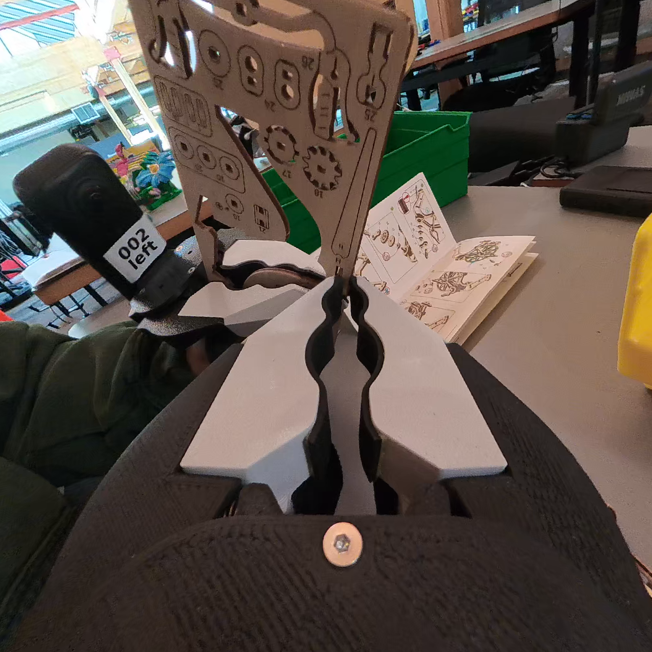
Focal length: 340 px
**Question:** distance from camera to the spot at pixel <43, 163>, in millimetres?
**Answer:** 181 millimetres.

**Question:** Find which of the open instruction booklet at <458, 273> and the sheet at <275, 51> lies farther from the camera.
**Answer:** The open instruction booklet.

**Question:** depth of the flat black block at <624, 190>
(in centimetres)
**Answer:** 29.0 centimetres.

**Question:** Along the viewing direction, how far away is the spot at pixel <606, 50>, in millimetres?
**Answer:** 1742 millimetres.

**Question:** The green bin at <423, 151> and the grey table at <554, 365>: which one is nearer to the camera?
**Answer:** The grey table.

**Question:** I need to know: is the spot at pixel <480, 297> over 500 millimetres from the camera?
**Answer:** No.

